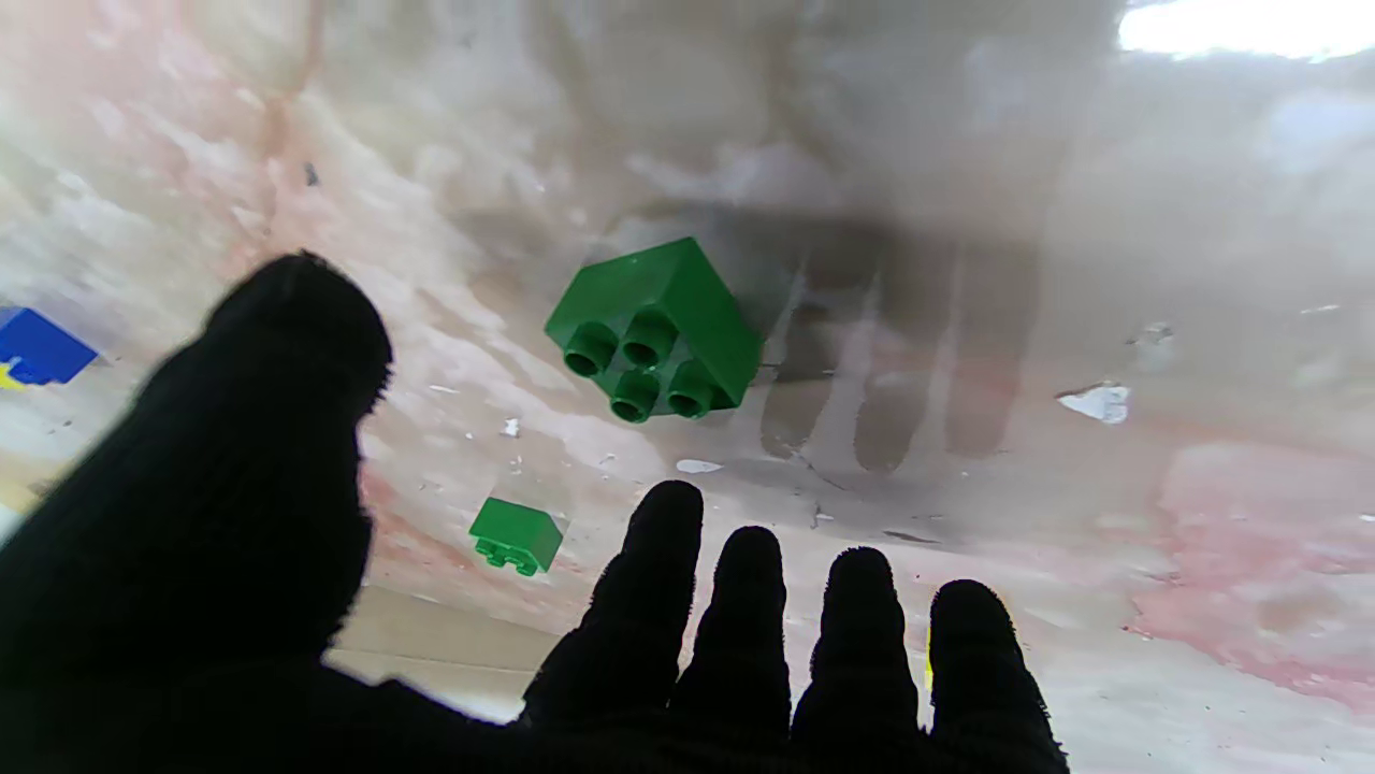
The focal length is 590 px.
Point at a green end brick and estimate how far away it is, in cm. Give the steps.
Position in the image: (518, 533)
Endpoints: (472, 524), (556, 550)
Apparent size = sqrt((556 - 472)^2 + (550 - 524)^2) = 88 px
Actual size ≈ 4.2 cm
Distance = focal length * actual size / apparent size = 590 * 4.2 / 88 = 28.2 cm
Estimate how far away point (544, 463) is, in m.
0.231
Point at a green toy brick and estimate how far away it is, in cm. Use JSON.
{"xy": [651, 334], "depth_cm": 11.1}
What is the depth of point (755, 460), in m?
0.181
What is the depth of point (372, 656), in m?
0.547
